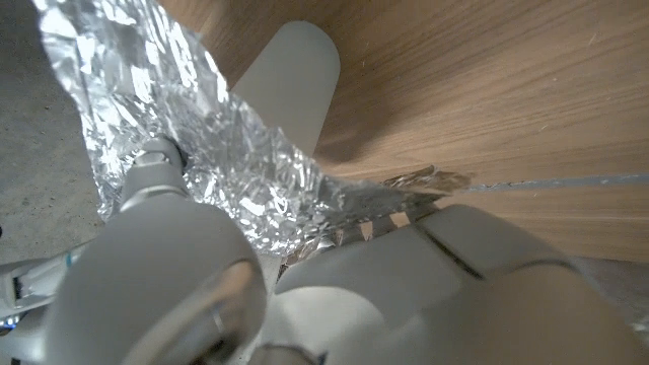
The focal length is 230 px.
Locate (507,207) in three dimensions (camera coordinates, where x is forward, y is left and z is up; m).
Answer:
(0.350, -0.291, -0.027)

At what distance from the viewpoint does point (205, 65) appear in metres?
0.095

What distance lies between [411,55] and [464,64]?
0.045 metres

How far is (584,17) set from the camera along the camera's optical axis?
145mm

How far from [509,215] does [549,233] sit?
0.278ft

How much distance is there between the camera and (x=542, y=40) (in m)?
0.161

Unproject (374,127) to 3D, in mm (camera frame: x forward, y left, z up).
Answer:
(288, -70, 72)

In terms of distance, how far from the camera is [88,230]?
629 millimetres

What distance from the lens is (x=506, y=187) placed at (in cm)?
30.9

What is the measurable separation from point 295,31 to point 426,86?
0.429 feet

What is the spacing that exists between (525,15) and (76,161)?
94.0 centimetres

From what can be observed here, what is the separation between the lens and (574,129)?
210mm

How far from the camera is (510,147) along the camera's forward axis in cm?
25.0

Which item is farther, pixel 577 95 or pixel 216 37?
pixel 216 37

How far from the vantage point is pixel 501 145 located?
25.1cm

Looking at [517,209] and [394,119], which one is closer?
[394,119]

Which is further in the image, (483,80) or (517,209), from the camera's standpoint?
(517,209)
